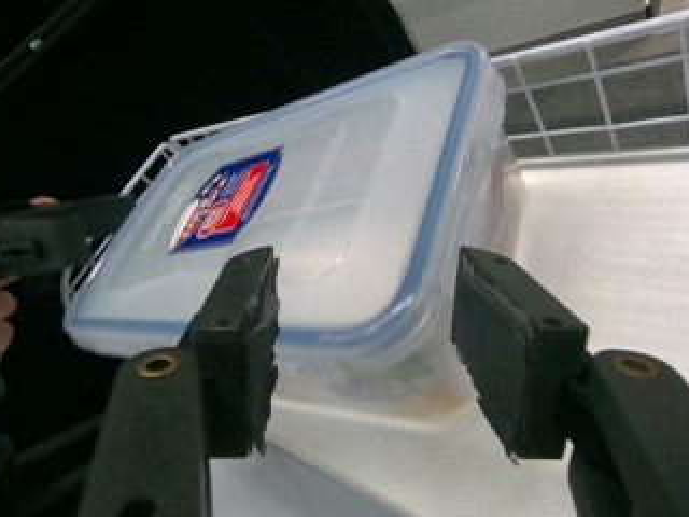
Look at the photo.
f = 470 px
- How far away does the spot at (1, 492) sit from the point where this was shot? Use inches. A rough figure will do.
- 2 in
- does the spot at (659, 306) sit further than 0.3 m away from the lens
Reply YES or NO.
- NO
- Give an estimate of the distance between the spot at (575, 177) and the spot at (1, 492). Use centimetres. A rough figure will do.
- 20 cm
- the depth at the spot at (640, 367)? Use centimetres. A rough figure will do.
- 7 cm
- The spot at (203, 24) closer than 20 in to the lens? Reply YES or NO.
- NO
